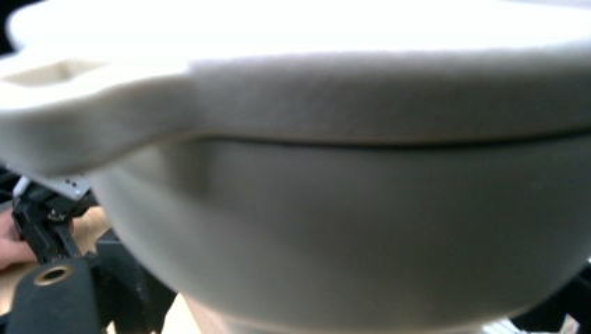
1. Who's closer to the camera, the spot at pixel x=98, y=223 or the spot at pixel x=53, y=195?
The spot at pixel x=53, y=195.
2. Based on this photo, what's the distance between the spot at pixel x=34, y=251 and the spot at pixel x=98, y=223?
3.7 inches.
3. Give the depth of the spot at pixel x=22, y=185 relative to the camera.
13.2 inches.
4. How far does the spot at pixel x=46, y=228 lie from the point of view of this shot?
13.3 inches.
